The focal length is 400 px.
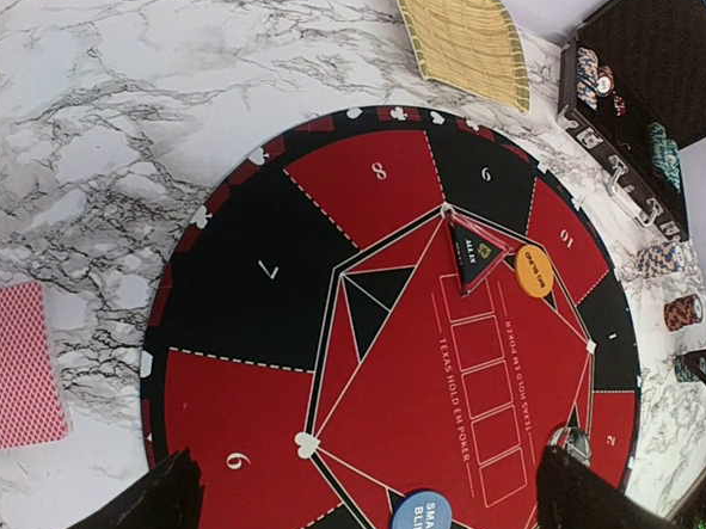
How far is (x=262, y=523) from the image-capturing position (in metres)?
0.202

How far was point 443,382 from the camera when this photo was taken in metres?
0.273

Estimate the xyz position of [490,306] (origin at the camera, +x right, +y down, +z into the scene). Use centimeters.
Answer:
(10.9, 3.3, 30.7)

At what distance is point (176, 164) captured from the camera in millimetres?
245

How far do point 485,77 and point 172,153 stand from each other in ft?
0.992

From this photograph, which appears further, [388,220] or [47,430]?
[388,220]

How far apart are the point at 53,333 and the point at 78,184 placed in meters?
0.095

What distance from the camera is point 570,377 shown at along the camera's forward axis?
0.324m

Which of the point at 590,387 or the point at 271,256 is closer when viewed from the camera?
the point at 271,256

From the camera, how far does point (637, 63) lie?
18.50 inches

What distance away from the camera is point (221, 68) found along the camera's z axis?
0.277 m

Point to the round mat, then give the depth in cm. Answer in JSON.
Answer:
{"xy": [250, 296], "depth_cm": 24.0}

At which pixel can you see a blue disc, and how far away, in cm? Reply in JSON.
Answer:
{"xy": [422, 516], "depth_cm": 23.5}

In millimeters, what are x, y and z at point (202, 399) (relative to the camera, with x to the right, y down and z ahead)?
(-87, 77, 212)

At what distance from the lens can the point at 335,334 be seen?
0.254 meters

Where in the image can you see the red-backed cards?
(16, 368)

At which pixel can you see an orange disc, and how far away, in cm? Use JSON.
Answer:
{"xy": [534, 272], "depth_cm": 33.3}

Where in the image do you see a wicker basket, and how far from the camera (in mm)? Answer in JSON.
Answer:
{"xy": [464, 34], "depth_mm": 398}

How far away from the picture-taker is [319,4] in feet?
1.102

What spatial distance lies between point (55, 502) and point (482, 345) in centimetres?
31.1

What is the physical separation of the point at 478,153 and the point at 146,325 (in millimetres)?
306

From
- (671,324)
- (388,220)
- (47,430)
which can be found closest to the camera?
(47,430)
